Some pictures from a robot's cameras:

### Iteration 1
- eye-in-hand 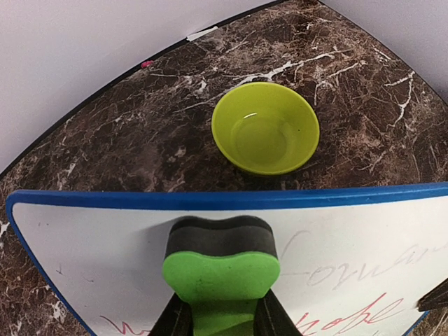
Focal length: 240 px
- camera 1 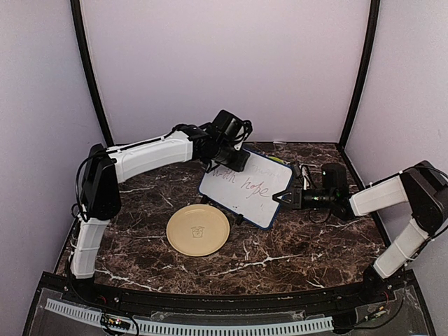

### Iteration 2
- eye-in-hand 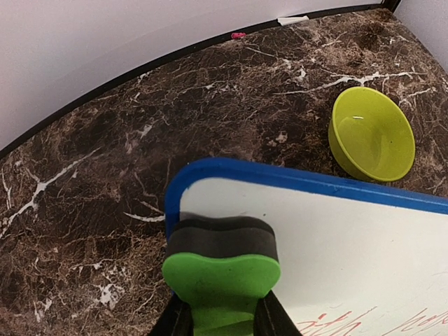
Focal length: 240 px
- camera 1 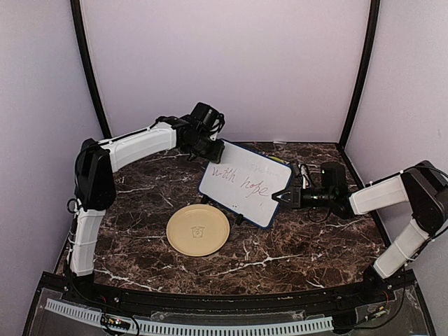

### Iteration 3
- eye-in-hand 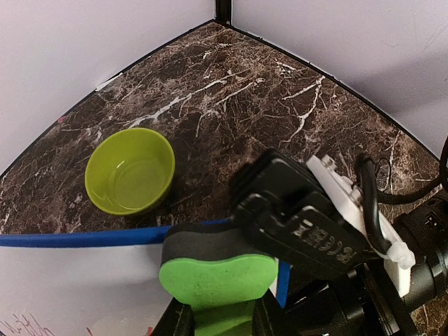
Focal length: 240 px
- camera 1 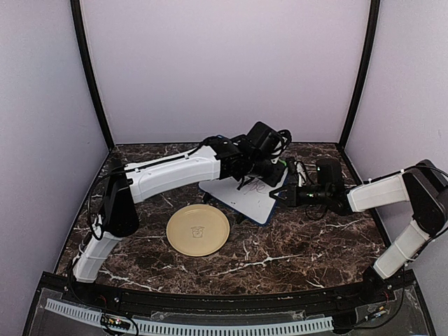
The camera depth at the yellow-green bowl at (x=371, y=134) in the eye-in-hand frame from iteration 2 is 258 millimetres.
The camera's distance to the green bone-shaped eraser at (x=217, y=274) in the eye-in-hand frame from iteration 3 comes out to 69 millimetres.
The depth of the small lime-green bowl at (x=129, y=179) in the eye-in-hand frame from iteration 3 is 303 millimetres.
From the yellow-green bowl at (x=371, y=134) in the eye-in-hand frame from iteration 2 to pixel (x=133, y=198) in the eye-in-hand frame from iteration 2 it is 296 millimetres.
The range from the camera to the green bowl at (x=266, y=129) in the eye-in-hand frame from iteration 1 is 285 millimetres.
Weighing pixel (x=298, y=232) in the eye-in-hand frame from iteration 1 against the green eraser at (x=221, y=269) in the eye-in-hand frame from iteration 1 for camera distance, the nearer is the green eraser at (x=221, y=269) in the eye-in-hand frame from iteration 1.
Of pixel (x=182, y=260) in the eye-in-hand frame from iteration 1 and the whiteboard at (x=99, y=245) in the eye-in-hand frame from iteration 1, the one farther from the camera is the whiteboard at (x=99, y=245) in the eye-in-hand frame from iteration 1.
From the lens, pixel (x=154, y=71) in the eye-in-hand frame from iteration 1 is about 348 millimetres away.
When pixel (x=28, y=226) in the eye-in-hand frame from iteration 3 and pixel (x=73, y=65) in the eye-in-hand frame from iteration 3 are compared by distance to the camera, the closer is pixel (x=28, y=226) in the eye-in-hand frame from iteration 3.
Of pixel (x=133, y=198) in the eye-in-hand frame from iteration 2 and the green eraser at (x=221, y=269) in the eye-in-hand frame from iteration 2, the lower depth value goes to the green eraser at (x=221, y=269) in the eye-in-hand frame from iteration 2.
